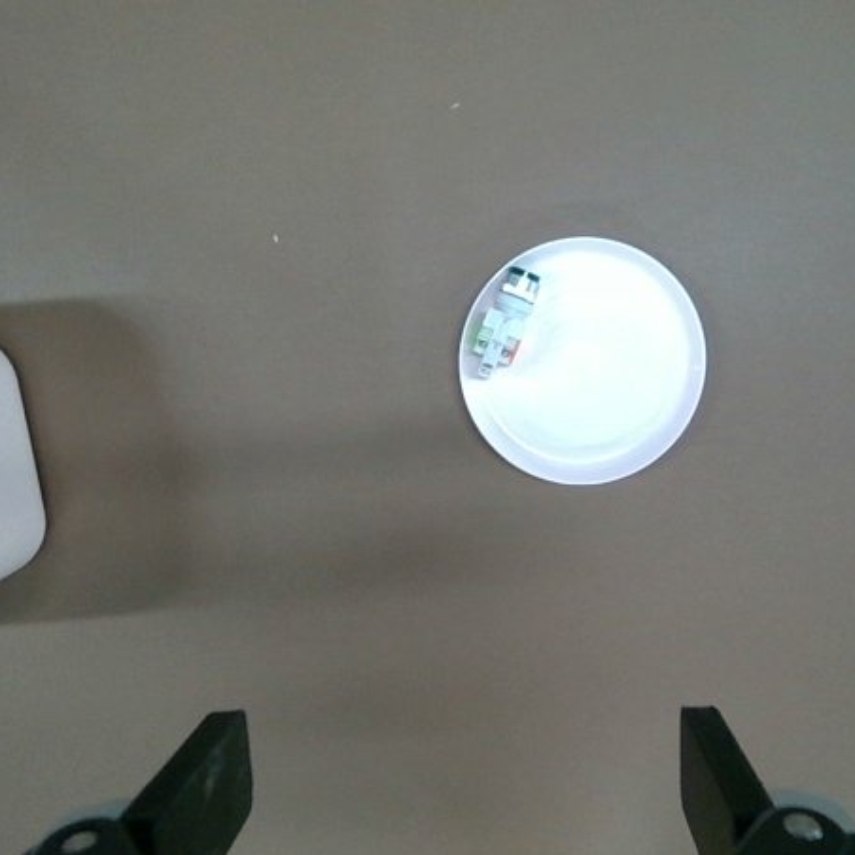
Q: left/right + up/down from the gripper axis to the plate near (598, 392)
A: right 8.1 cm / up 6.2 cm
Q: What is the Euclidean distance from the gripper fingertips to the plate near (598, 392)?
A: 42.4 cm
